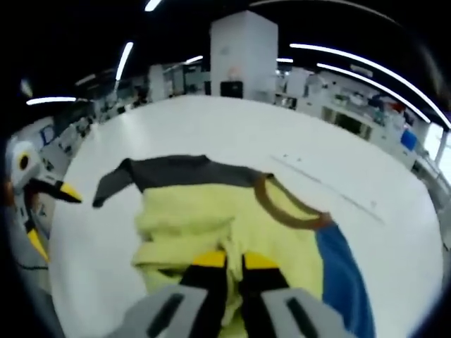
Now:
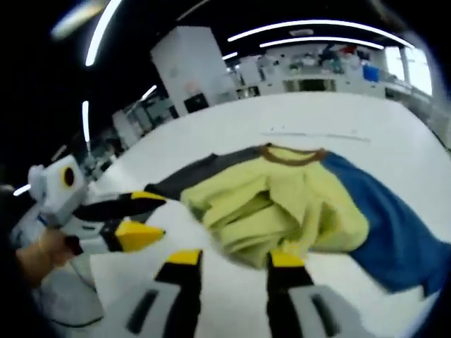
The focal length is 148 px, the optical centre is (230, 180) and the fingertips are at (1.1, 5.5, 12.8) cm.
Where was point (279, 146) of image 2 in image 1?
[280, 183]
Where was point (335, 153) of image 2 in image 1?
[339, 228]
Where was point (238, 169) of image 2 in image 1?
[217, 192]
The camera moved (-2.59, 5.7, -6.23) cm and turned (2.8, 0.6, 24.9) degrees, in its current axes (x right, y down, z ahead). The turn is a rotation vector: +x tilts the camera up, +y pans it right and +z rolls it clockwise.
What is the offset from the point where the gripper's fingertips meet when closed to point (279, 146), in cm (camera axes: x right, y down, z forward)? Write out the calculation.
Match in image 1: (280, 183)
Lens distortion: too large to triangulate
Depth ≈ 30.9 cm
Right of the camera ≈ 10.7 cm
Down from the camera ≈ -7.6 cm
Offset = (right, down, depth) - fingertips = (10.7, -7.6, 30.9) - (1.1, 5.5, 12.8) = (9.6, -13.1, 18.1) cm
Would the fingertips close on that exact spot? no
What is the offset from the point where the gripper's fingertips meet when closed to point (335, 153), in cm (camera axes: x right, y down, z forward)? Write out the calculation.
Match in image 1: (339, 228)
Lens distortion: too large to triangulate
Depth ≈ 22.7 cm
Right of the camera ≈ 19.9 cm
Down from the camera ≈ -5.1 cm
Offset = (right, down, depth) - fingertips = (19.9, -5.1, 22.7) - (1.1, 5.5, 12.8) = (18.8, -10.6, 9.9) cm
Would the fingertips close on that exact spot? no
